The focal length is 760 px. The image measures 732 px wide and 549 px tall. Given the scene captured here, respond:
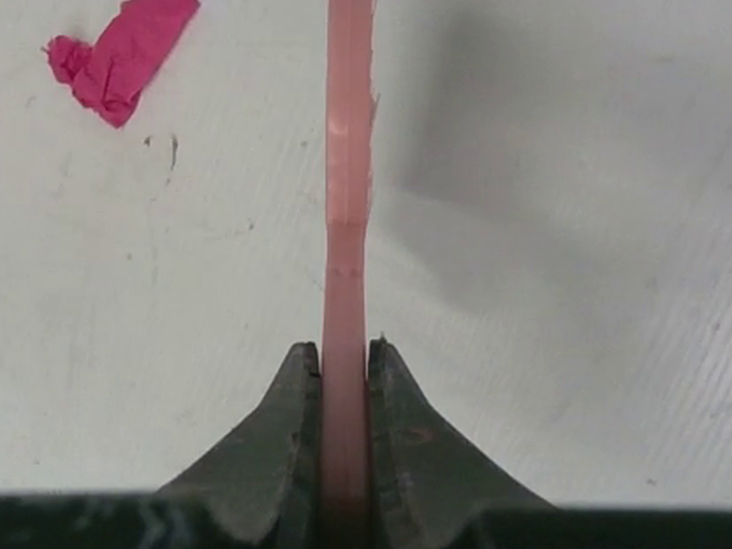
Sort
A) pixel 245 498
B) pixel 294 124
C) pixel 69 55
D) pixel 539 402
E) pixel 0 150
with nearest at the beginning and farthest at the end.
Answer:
pixel 245 498 → pixel 539 402 → pixel 294 124 → pixel 69 55 → pixel 0 150

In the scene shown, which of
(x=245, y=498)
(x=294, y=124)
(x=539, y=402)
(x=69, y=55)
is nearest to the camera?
(x=245, y=498)

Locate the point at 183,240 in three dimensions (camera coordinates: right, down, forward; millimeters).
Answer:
(-93, -18, 380)

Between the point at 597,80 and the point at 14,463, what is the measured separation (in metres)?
0.37

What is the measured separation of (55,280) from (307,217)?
0.15 metres

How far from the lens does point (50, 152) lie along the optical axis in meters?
0.40

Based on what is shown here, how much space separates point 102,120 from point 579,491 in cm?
29.6

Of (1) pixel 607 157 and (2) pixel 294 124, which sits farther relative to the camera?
(2) pixel 294 124

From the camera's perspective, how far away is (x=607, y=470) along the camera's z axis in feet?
1.08

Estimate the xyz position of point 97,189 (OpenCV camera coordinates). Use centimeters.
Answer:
(-14.3, -4.6, 39.4)

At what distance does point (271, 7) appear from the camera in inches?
14.07

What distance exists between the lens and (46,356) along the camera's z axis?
0.41 m

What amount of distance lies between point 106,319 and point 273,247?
10.5 cm

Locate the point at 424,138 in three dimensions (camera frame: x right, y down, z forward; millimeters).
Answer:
(25, -62, 340)

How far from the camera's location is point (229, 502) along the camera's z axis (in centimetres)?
7.3

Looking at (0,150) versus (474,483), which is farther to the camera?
(0,150)

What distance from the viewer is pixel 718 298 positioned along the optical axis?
1.018 ft

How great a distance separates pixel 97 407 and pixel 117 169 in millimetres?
128

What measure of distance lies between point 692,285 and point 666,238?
0.073 feet

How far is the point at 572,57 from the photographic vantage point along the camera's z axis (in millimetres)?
320

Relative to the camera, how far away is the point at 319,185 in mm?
357

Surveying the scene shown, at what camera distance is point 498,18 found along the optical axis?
32.7cm

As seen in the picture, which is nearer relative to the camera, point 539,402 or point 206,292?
point 539,402
